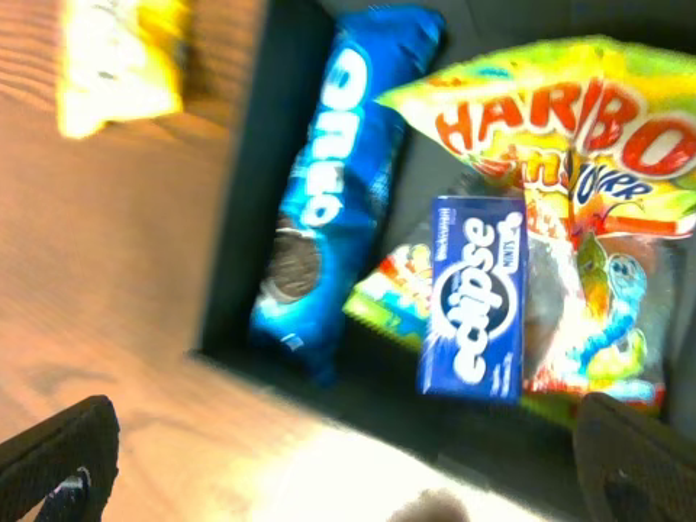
Camera distance of the blue packet near [334, 205]?
213 mm.

The blue packet near [334, 205] is the target. How far do I shift sideways and vertically to align?
4 mm to the left, 5 mm up.

